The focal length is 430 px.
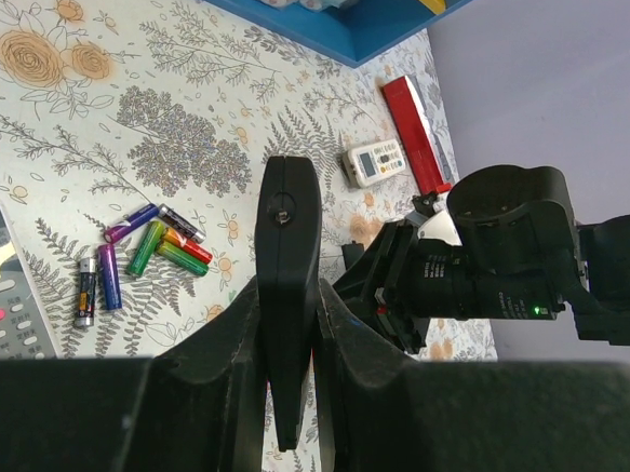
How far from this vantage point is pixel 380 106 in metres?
0.639

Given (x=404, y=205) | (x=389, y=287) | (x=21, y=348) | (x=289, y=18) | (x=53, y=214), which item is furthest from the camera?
(x=404, y=205)

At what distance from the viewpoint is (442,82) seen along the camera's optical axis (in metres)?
0.907

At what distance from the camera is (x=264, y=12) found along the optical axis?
1.478 ft

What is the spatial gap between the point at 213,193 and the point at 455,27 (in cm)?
77.2

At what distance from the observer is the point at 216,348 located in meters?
0.082

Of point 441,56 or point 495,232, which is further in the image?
point 441,56

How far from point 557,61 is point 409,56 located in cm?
26.3

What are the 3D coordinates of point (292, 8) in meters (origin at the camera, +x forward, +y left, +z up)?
(0.493, 0.027, 0.268)

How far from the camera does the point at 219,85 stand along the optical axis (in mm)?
394

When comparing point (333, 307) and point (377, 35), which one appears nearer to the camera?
point (333, 307)

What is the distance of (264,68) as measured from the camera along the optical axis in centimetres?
44.8

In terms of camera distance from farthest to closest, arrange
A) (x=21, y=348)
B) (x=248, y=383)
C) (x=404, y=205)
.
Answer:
(x=404, y=205) → (x=21, y=348) → (x=248, y=383)

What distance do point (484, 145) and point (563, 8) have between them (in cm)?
26.6

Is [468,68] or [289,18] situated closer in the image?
[289,18]

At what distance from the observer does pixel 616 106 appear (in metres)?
0.711

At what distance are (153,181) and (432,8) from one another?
1.267 feet

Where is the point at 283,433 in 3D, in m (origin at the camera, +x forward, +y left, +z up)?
(0.115, 0.009, -0.054)

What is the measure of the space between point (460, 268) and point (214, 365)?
29.4cm

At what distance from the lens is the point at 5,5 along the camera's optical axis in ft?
0.860

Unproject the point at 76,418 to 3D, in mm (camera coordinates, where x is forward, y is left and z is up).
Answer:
(31, 18, -14)

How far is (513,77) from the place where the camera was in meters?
0.815

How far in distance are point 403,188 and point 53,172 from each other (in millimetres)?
476
